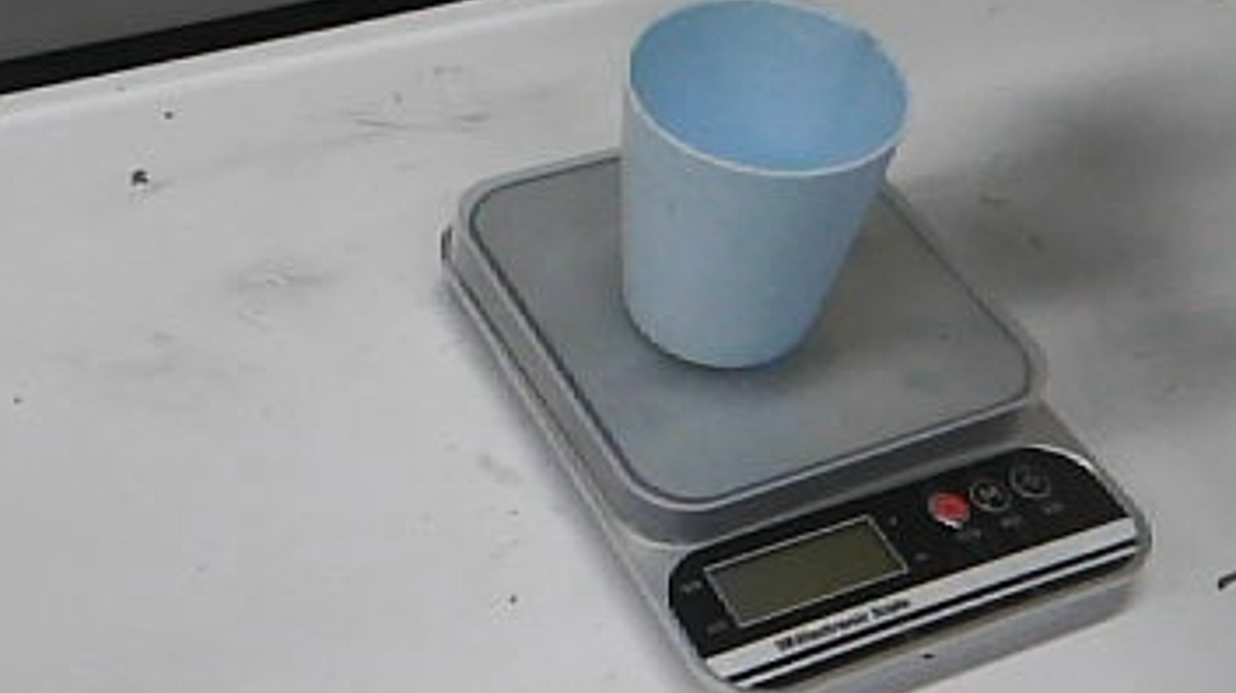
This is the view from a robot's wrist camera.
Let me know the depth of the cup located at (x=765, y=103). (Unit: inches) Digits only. 19.0
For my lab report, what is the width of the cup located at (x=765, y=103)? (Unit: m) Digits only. 0.066
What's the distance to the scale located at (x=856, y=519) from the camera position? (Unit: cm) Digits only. 48.2
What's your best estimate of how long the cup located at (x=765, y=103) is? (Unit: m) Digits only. 0.100
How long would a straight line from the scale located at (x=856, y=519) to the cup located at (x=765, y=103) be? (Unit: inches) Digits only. 4.7
